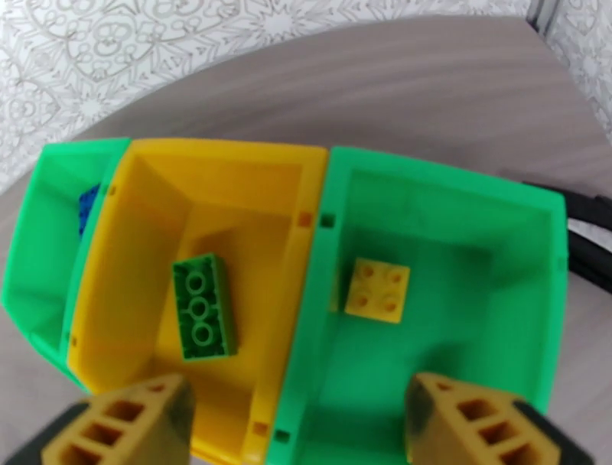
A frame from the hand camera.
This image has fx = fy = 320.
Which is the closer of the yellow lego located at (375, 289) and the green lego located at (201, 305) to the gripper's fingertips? The yellow lego.
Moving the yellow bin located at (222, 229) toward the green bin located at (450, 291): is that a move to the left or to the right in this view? Right.
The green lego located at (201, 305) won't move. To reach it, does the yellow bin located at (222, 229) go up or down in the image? Down.
